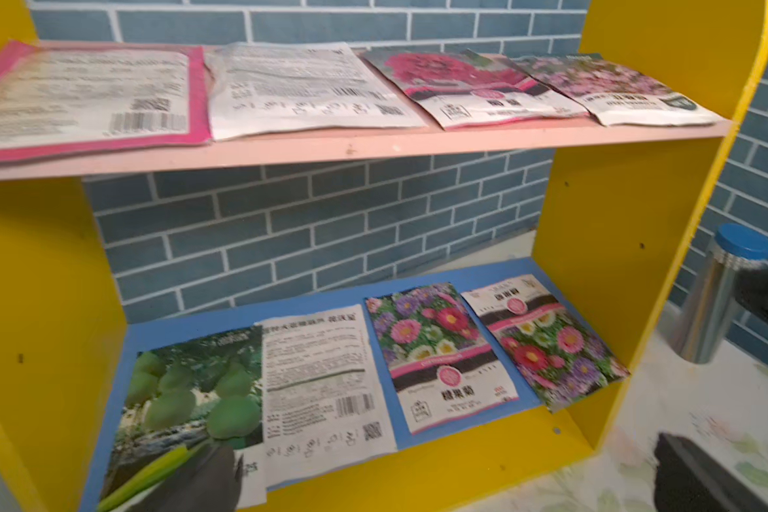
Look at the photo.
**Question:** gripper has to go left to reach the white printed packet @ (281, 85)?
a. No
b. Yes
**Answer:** b

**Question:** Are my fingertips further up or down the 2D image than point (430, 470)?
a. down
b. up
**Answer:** b

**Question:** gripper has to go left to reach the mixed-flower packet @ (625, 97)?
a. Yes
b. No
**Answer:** b

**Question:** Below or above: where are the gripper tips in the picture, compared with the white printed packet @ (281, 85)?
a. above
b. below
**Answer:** b

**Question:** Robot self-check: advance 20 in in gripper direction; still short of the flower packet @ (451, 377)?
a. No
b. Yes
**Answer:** a

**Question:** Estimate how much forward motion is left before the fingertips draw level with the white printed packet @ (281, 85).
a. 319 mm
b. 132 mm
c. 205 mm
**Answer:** c

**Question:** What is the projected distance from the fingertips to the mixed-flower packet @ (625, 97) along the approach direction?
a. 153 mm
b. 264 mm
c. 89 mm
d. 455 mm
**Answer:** b

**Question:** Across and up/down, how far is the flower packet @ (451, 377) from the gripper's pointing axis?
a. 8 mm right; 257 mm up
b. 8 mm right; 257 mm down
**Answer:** b

